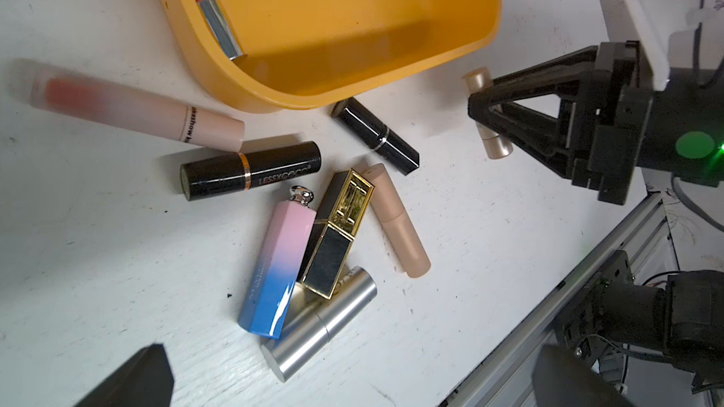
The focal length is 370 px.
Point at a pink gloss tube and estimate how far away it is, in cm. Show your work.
Location: (63, 92)
Endpoints: (133, 130), (142, 91)
Apparent span = sqrt((142 - 133)^2 + (130 - 91)^2) = 40 px
Real span: about 1.9 cm
Depth = focal length * real span / apparent span = 370 * 1.9 / 40 = 17.6 cm
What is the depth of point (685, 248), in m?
0.638
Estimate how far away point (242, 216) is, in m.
0.215
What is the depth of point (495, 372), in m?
0.327
